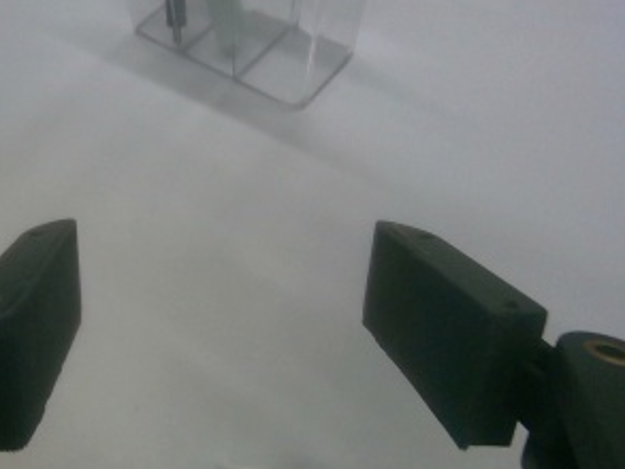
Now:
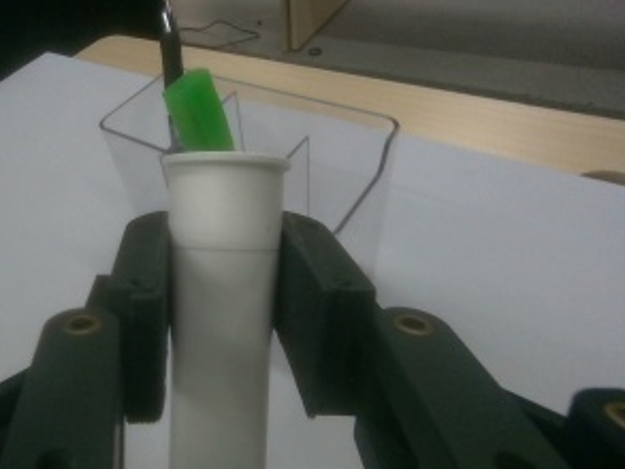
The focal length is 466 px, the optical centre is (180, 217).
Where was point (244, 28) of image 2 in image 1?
out of view
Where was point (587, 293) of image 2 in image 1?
[549, 72]
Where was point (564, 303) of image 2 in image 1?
[526, 80]
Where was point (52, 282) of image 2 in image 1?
[34, 56]
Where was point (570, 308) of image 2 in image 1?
[531, 84]
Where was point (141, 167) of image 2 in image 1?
out of view
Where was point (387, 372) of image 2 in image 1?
on the gripper
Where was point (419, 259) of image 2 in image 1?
[399, 42]
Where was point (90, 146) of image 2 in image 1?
out of view
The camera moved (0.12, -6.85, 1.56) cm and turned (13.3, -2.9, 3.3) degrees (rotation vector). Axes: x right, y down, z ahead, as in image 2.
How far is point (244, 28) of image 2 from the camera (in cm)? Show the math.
Same point in image 1: out of view, so can't triangulate
Depth ≈ 200.6 cm
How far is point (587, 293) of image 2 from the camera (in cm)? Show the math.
Same point in image 1: (549, 72)
Lens distortion: small
With the camera's turn undone = (549, 72) rotated by (-13.3, 2.9, -3.3) degrees = (563, 160)
Shift in y = 160 − 293 = -133 px
Pixels from centre = 160 − 217 = -57 px
Depth = (focal length × move down − pixels from centre × move ahead) / shift = (466 × (-6.85) − (-57) × 1.56) / (-133) = (-3192.1 − (-88.92)) / (-133) = -3103.18 / (-133) = 23.3 cm
